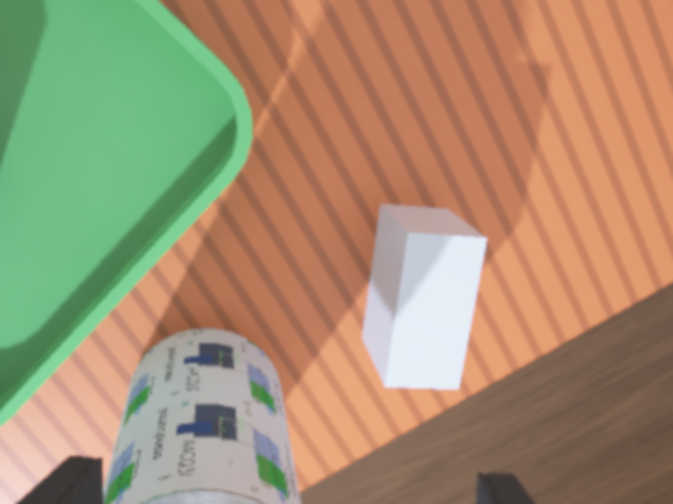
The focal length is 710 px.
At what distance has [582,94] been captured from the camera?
298mm

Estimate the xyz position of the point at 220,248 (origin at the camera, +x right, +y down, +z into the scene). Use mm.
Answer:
(-49, -2, 292)

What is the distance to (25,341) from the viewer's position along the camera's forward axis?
28.8 centimetres

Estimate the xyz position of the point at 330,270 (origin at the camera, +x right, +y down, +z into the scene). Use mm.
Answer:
(-3, 8, 303)

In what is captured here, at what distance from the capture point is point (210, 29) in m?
0.267

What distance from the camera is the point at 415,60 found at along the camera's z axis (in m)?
0.283

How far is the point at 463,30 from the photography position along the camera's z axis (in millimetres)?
283

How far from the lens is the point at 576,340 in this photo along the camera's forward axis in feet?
3.720

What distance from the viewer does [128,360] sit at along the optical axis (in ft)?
0.985

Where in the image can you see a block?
(422, 295)

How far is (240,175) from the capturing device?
0.285 metres

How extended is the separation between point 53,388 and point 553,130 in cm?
23.9
